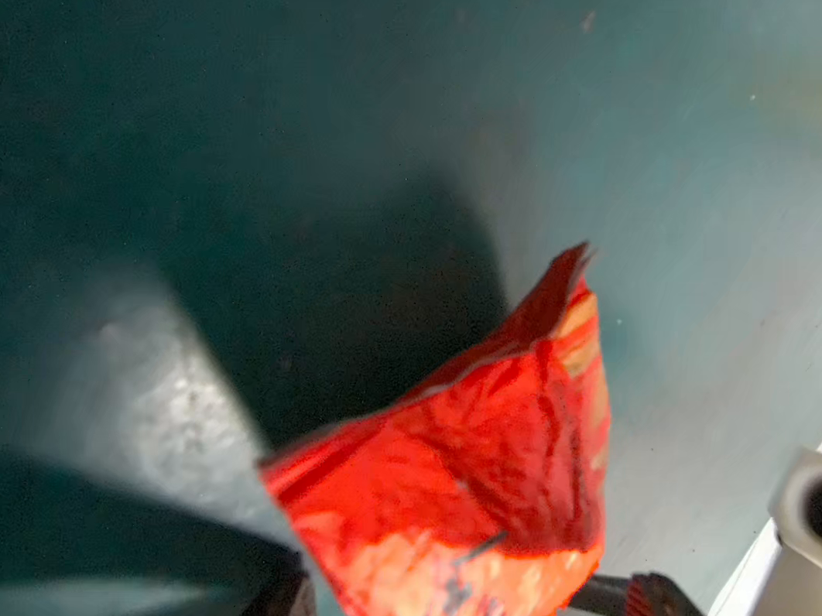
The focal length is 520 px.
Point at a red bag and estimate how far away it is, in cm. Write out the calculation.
Pixel: (441, 501)
Edge pixels: (340, 602), (609, 413)
Span in the image = √((609 - 340)² + (602 - 413)²) = 329 px
Actual span ≈ 5.1 cm
Depth = focal length × actual span / span in the image = 520 × 5.1 / 329 = 8.1 cm
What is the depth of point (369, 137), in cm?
6.5
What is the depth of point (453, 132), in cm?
7.3
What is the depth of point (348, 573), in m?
0.07
